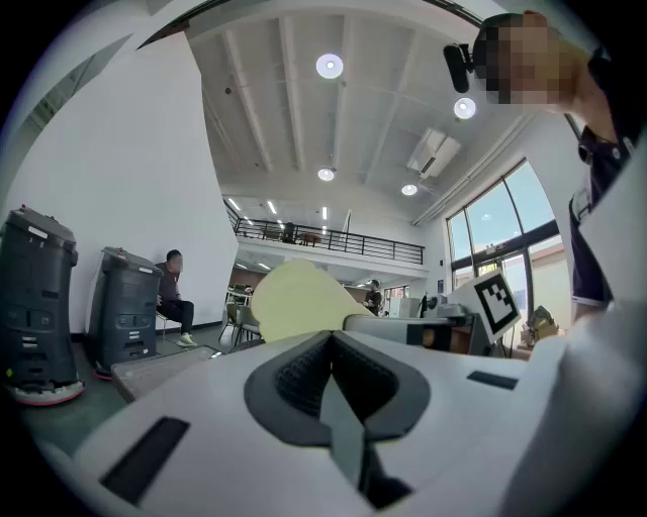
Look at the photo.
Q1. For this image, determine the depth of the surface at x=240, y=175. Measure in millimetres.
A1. 5954 millimetres.

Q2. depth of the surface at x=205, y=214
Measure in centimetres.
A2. 223.4 centimetres.

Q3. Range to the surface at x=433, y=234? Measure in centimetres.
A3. 500.9 centimetres.

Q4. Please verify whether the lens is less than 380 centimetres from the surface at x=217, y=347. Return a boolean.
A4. True

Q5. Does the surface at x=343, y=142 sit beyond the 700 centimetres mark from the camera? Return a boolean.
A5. False

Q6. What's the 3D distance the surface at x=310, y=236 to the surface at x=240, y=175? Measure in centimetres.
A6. 444.7 centimetres.

